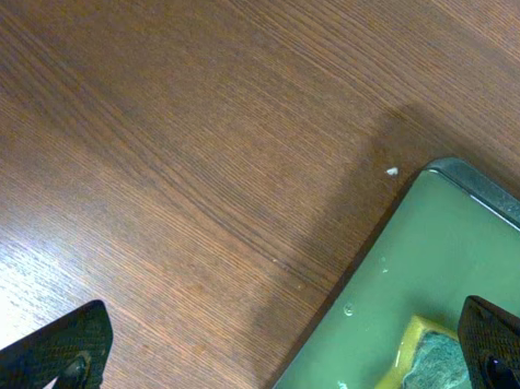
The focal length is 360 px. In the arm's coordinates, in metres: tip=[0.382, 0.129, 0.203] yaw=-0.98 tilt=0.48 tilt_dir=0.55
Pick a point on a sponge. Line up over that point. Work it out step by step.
Sponge: at (429, 366)
Spot straight below the gripper: (281, 238)
Error right in the image ≈ 0.120 m
Error up in the image ≈ -0.100 m
Image right, in the arm's axes = (cos(yaw), sin(yaw)) = (cos(-0.98), sin(-0.98)) = (0.557, -0.830)
Image up, in the arm's axes = (-sin(yaw), cos(yaw)) = (0.830, 0.557)
Move = error right · image right + error up · image up = 0.120 · (0.557, -0.830) + (-0.100) · (0.830, 0.557) = (-0.016, -0.155) m
New position = tip + move = (0.382, 0.129) + (-0.016, -0.155) = (0.366, -0.026) m
Distance to move = √((-0.016)² + (-0.155)²) = 0.156 m
Already lined up (within 0.02 m)? 0.156 ≥ 0.02, so no
